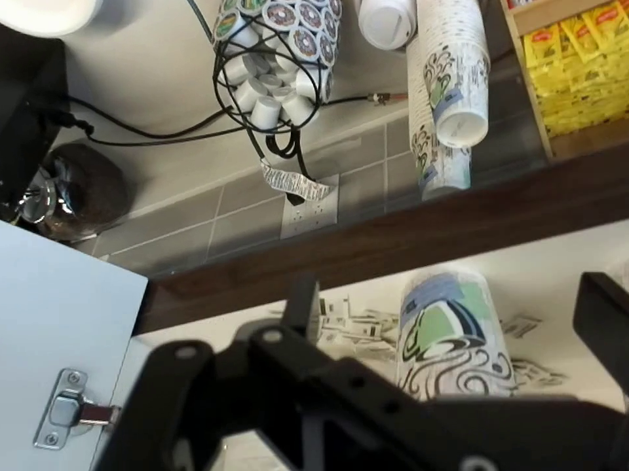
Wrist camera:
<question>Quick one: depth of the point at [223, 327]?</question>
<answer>41.1 centimetres</answer>
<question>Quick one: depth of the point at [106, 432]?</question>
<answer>39.4 centimetres</answer>
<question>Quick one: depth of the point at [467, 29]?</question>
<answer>60.1 centimetres</answer>
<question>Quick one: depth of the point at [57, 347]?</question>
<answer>39.0 centimetres</answer>
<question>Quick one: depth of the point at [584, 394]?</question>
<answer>49.4 centimetres</answer>
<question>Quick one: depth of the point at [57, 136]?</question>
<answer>108.2 centimetres</answer>
